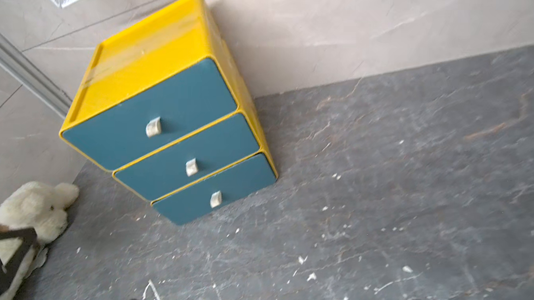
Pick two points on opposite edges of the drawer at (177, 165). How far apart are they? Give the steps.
Physical size ≈ 18.2 cm
Opposite edges: (131, 188), (251, 130)
Size in pixels = √((251 - 131)² + (188 - 130)²) = 133 px
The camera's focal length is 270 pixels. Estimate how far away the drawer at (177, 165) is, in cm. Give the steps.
Distance from the camera = focal length × physical size / size in pixels = 270 × 18.2 / 133 = 36.9 cm
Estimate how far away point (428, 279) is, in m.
0.30
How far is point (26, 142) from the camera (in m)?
0.62
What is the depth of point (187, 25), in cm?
33.5
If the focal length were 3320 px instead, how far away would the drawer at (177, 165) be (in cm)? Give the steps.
Distance from the camera = focal length × physical size / size in pixels = 3320 × 18.2 / 133 = 454.3 cm
